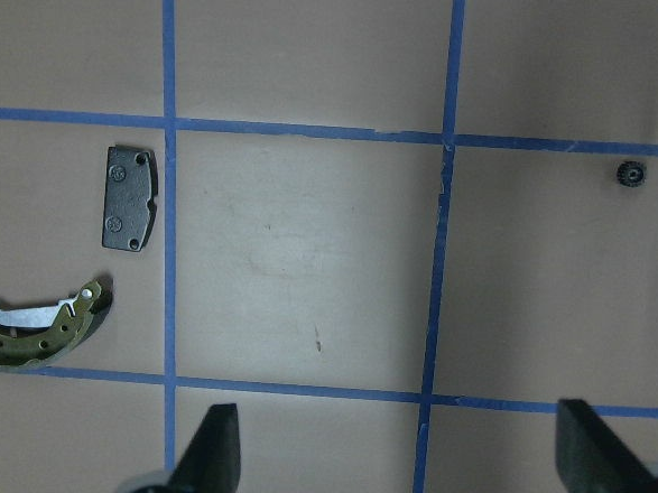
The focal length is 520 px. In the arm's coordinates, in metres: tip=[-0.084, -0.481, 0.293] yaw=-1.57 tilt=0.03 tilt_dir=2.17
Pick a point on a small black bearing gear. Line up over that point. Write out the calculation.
Small black bearing gear: at (631, 173)
Spot straight below the gripper: (380, 245)
Offset right in the picture ≈ 0.210 m
Offset up in the picture ≈ 0.060 m
Picture right, in the arm's axes = (cos(yaw), sin(yaw)) = (cos(-1.57), sin(-1.57)) = (0.001, -1.000)
Picture up, in the arm's axes = (-sin(yaw), cos(yaw)) = (1.000, 0.001)
Move = offset right · picture right + offset up · picture up = 0.210 · (0.001, -1.000) + 0.060 · (1.000, 0.001) = (0.060, -0.210) m
Goal = tip + move = (-0.084, -0.481) + (0.060, -0.210) = (-0.024, -0.691) m
Distance to move = √(0.060² + (-0.210)²) = 0.218 m
Lined up already (within 0.02 m)? 0.218 ≥ 0.02, so no
